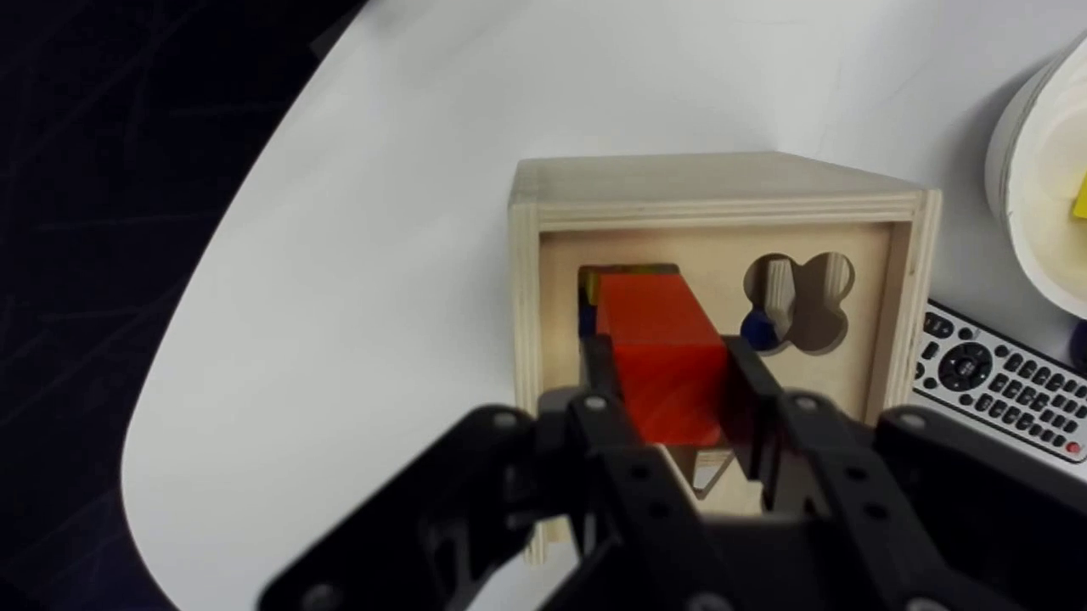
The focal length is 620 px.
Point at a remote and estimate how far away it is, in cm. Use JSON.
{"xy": [982, 374], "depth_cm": 35.5}
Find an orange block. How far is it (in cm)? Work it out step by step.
Pixel: (669, 350)
Endpoints: (614, 359), (725, 359)
Apparent span = 725 - 614 = 111 px
True span ≈ 2.7 cm
Depth = focal length × true span / apparent span = 620 × 2.7 / 111 = 15.1 cm
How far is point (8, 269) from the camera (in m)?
1.098
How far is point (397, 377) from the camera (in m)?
0.365
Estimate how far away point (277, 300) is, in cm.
34.7
